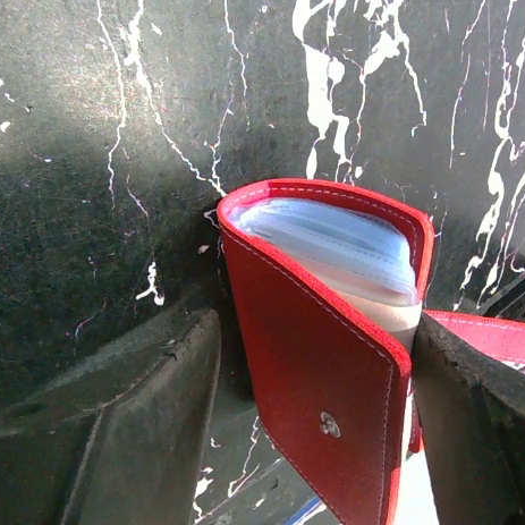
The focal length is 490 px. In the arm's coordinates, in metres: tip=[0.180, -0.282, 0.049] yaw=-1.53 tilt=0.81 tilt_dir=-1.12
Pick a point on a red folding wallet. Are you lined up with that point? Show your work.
Red folding wallet: at (329, 365)
Where the gripper would land if lowered vertically: (239, 266)
Offset right in the picture: about -0.015 m (measured in the arm's xy plane; from this camera angle, the point appears right of the landing spot)
Offset up in the picture: about 0.006 m (measured in the arm's xy plane; from this camera angle, the point appears below the landing spot)
Picture right, in the arm's axes = (cos(yaw), sin(yaw)) = (cos(-1.53), sin(-1.53)) = (0.041, -0.999)
Picture up, in the arm's axes = (-sin(yaw), cos(yaw)) = (0.999, 0.041)
Move = offset right * picture right + offset up * picture up = -0.015 * (0.041, -0.999) + 0.006 * (0.999, 0.041) = (0.005, 0.015) m
Goal = tip + move = (0.180, -0.282) + (0.005, 0.015) = (0.185, -0.267) m
Length of the move = sqrt(0.005^2 + 0.015^2) = 0.016 m
Lined up (within 0.02 m)? 0.016 < 0.02, so yes
